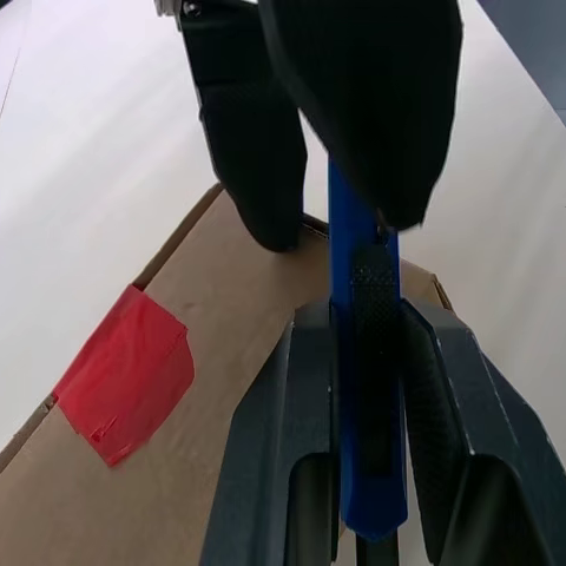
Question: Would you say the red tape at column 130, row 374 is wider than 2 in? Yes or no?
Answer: No

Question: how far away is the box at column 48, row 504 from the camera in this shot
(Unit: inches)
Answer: 4.8 in

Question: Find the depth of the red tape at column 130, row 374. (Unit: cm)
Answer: 13.2 cm

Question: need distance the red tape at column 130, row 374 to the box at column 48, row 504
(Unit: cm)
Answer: 3.9 cm

